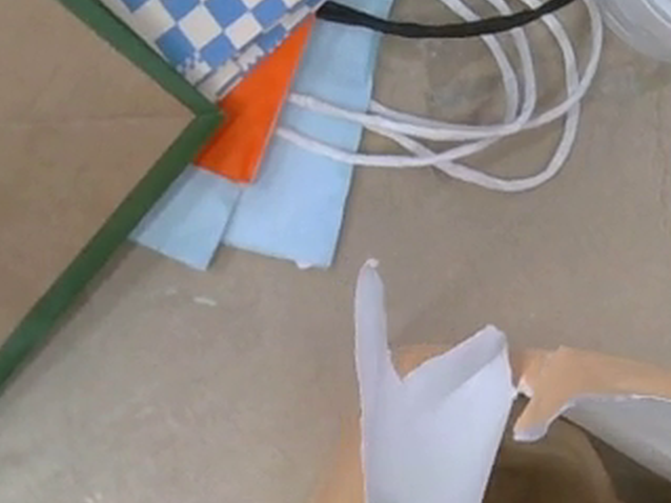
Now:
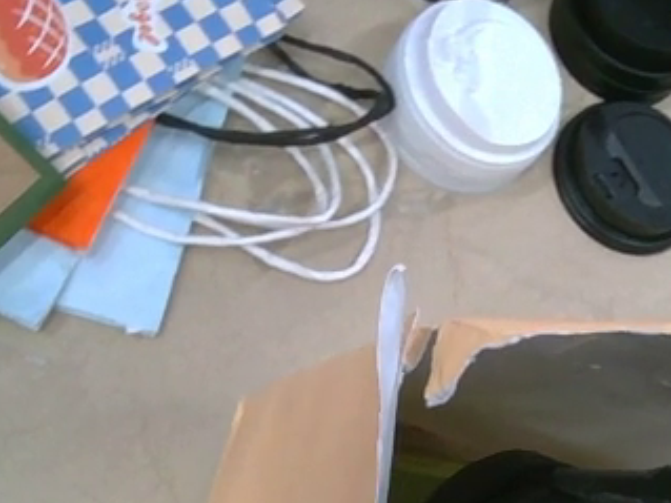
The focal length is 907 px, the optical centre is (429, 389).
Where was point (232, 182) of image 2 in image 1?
[406, 70]
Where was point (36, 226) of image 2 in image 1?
[194, 160]
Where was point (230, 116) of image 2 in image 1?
out of view
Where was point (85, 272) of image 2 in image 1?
[249, 202]
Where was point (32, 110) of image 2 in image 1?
[176, 21]
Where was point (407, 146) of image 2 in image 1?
[615, 12]
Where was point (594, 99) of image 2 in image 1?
out of view
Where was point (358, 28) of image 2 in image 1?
out of view
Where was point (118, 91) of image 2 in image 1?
out of view
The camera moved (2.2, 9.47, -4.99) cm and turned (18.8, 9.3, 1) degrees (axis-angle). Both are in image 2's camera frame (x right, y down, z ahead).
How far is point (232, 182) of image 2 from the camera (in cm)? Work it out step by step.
In image 1: (406, 70)
Lens distortion: small
With the camera's turn undone = (406, 70) rotated by (-18.8, -9.3, -1) degrees = (258, 379)
Shift in y = 379 − 182 = 197 px
Pixels from centre = 379 − 389 = -10 px
Depth = (focal length × move down − pixels from centre × move ahead) ÷ shift = (907 × 9.47 − (-10) × (-4.99)) ÷ 197 = (8589.29 − 49.9) ÷ 197 = 8539.39 ÷ 197 = 43.3 cm
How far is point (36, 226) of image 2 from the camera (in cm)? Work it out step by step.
In image 1: (194, 160)
Lens distortion: small
With the camera's turn undone = (194, 160) rotated by (-18.8, -9.3, -1) degrees = (35, 464)
Shift in y = 464 − 226 = 238 px
Pixels from centre = 464 − 389 = 75 px
Depth = (focal length × move down − pixels from centre × move ahead) ÷ shift = (907 × 9.47 − 75 × (-4.99)) ÷ 238 = (8589.29 − (-374.25)) ÷ 238 = 8963.54 ÷ 238 = 37.7 cm
